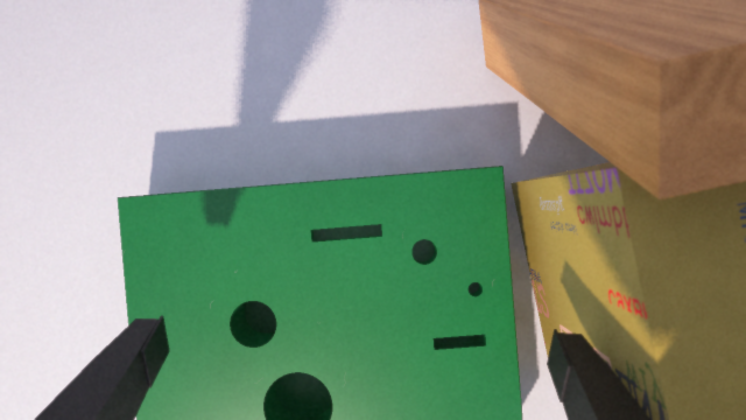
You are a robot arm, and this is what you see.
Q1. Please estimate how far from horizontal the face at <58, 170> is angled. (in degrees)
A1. 0

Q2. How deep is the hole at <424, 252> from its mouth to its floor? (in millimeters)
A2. 10

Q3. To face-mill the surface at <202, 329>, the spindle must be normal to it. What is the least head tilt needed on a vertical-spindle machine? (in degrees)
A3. 0

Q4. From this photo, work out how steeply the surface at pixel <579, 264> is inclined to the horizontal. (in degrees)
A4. 90

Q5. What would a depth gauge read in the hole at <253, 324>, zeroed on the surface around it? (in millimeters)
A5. 23

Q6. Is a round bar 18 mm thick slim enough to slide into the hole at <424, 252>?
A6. no

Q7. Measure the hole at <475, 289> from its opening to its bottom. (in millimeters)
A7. 8

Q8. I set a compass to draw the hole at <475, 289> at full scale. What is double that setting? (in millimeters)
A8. 5

